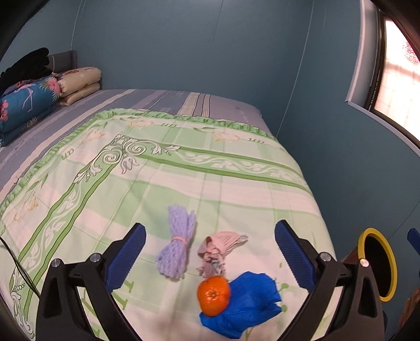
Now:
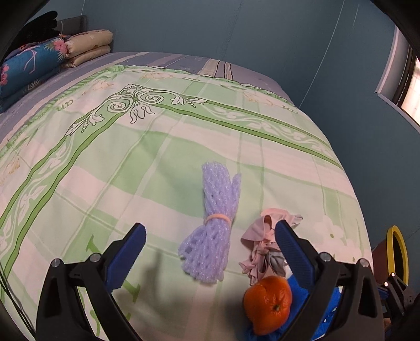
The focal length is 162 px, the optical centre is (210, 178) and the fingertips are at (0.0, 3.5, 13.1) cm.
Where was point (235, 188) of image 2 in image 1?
[190, 220]
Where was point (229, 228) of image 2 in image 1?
[184, 245]
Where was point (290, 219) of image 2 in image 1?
[235, 238]
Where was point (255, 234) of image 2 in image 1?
[202, 249]
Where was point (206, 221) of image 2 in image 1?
[171, 241]
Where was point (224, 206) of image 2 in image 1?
[180, 232]
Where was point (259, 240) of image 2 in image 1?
[203, 253]
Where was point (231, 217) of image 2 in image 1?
[186, 238]
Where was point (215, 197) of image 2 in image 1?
[175, 226]
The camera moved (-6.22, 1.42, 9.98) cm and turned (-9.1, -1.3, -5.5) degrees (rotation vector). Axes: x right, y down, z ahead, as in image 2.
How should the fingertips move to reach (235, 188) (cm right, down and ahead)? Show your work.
Same point in image 1: (190, 220)
Lens distortion: small
Without the rotation = (190, 220) rotated by (9.1, 1.3, 5.5) degrees = (192, 192)
Parallax in x = 192 − 235 = -43 px
Pixels from centre = 192 − 210 = -18 px
Depth = (focal length × move right − pixels from centre × move ahead) / parallax = (162 × (-6.22) − (-18) × 9.98) / (-43) = (-1007.64 − (-179.64)) / (-43) = -828 / (-43) = 19.3 cm
Right of the camera ≈ 3.1 cm
Down from the camera ≈ 1.3 cm
Offset = (right, down, depth) − fingertips = (3.1, 1.3, 19.3) − (0.0, 3.5, 13.1) = (3.1, -2.2, 6.2) cm
Between the fingers? no
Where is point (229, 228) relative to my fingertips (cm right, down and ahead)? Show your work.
Same point in image 1: (184, 245)
Lens distortion: too large to triangulate
Depth by eye ≈ 14.9 cm
Right of the camera ≈ 1.8 cm
Down from the camera ≈ 4.8 cm
Offset = (right, down, depth) − fingertips = (1.8, 4.8, 14.9) − (0.0, 3.5, 13.1) = (1.8, 1.3, 1.8) cm
Between the fingers? maybe
